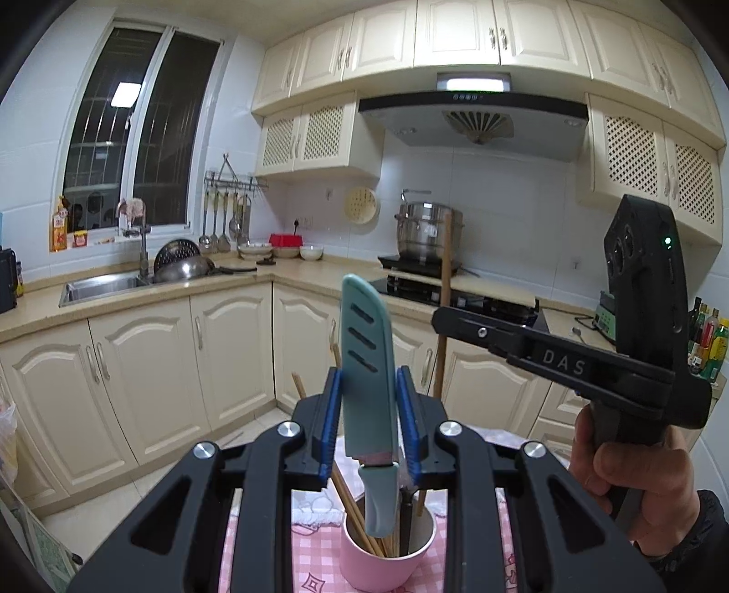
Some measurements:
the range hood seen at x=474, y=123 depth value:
36.4 in
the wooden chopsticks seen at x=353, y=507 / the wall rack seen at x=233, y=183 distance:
69.9 in
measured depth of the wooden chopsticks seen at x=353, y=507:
7.6 in
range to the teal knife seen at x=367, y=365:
4.5 in
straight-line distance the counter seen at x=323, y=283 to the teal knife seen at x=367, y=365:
41.1 in
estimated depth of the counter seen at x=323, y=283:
44.7 in
